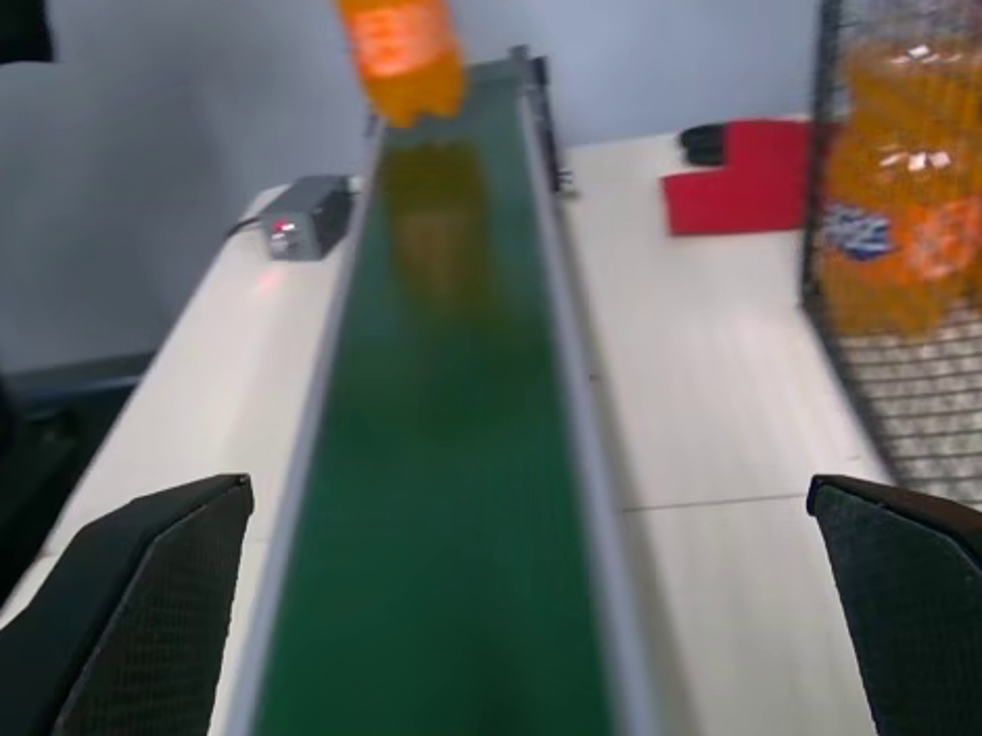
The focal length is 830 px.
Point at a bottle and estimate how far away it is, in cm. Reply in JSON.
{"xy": [398, 21], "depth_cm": 47.0}
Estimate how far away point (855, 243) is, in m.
0.35
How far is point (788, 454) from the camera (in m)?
0.33
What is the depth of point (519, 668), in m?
0.18
